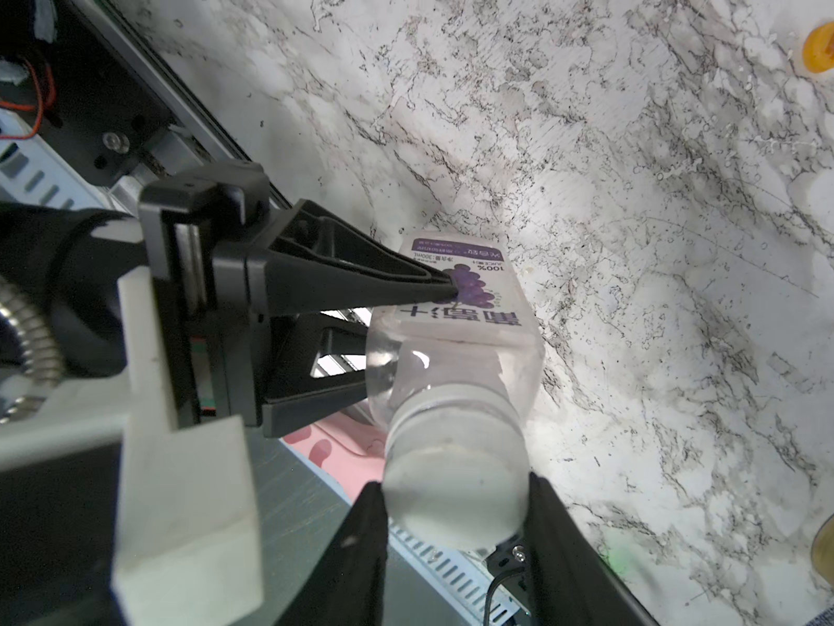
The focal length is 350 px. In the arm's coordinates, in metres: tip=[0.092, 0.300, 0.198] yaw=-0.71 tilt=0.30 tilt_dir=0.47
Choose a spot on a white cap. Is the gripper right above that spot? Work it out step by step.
White cap: pixel (457, 459)
Where the gripper would land: (466, 503)
Offset right in the image ≈ -0.003 m
Offset up in the image ≈ 0.017 m
Image right, in the arm's axes = (cos(yaw), sin(yaw)) = (cos(-0.71), sin(-0.71)) = (0.758, -0.652)
Image up, in the arm's axes = (-sin(yaw), cos(yaw)) = (0.652, 0.758)
Move = offset right × image right + offset up × image up = -0.003 × (0.758, -0.652) + 0.017 × (0.652, 0.758) = (0.009, 0.015) m
Goal = tip + move = (0.092, 0.300) + (0.009, 0.015) = (0.101, 0.315) m
Distance to move = √(0.009² + 0.015²) = 0.017 m
Lined up (within 0.02 m)? 0.017 < 0.02, so yes
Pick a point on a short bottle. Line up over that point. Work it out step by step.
Short bottle: pixel (461, 350)
Where the gripper would land: (466, 503)
Offset right in the image ≈ 0.003 m
Offset up in the image ≈ 0.027 m
Image right, in the arm's axes = (cos(yaw), sin(yaw)) = (cos(-0.71), sin(-0.71)) = (0.758, -0.652)
Image up, in the arm's axes = (-sin(yaw), cos(yaw)) = (0.652, 0.758)
Move = offset right × image right + offset up × image up = 0.003 × (0.758, -0.652) + 0.027 × (0.652, 0.758) = (0.020, 0.019) m
Goal = tip + move = (0.092, 0.300) + (0.020, 0.019) = (0.112, 0.319) m
Distance to move = √(0.020² + 0.019²) = 0.028 m
Lined up before moving (within 0.02 m)? 0.028 ≥ 0.02, so no
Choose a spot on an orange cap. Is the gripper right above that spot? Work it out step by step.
Orange cap: pixel (826, 46)
Where the gripper would land: (466, 503)
Offset right in the image ≈ 0.288 m
Offset up in the image ≈ 0.193 m
Image right, in the arm's axes = (cos(yaw), sin(yaw)) = (cos(-0.71), sin(-0.71)) = (0.758, -0.652)
Image up, in the arm's axes = (-sin(yaw), cos(yaw)) = (0.652, 0.758)
Move = offset right × image right + offset up × image up = 0.288 × (0.758, -0.652) + 0.193 × (0.652, 0.758) = (0.344, -0.041) m
Goal = tip + move = (0.092, 0.300) + (0.344, -0.041) = (0.436, 0.259) m
Distance to move = √(0.344² + (-0.041)²) = 0.346 m
Lined up (within 0.02 m)? 0.346 ≥ 0.02, so no
